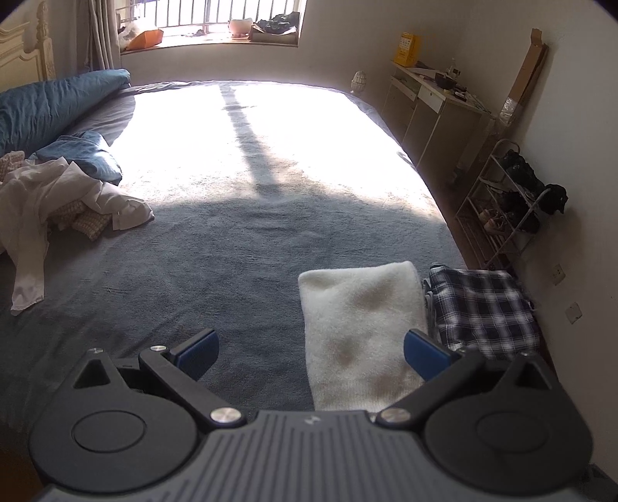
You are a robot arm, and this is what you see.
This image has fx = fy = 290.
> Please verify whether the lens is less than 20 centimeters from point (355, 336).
No.
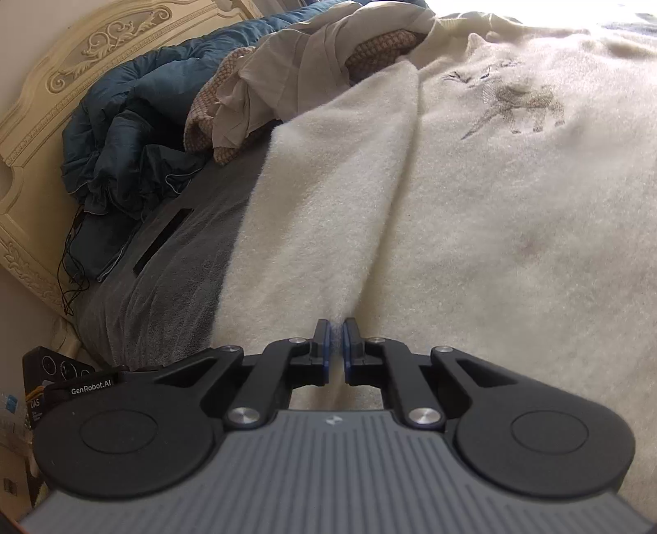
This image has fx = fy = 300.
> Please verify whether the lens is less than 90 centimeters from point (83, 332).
Yes.
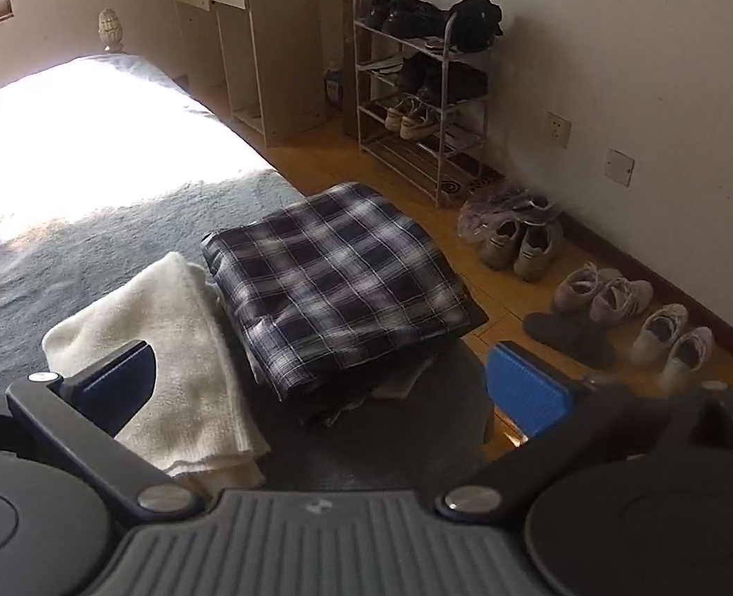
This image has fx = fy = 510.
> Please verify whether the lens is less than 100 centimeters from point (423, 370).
Yes.
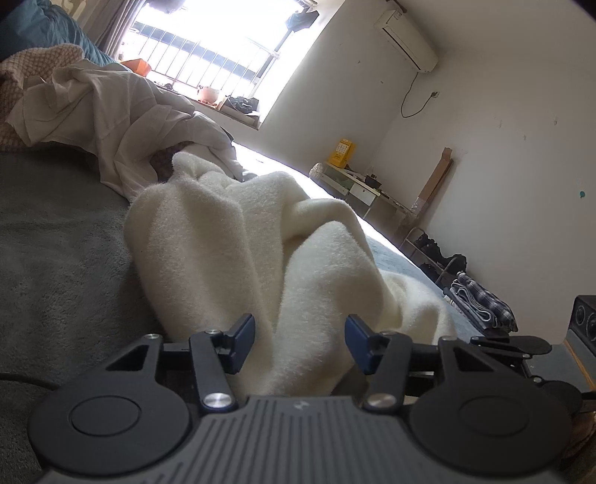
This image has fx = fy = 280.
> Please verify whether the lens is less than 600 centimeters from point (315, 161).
Yes.
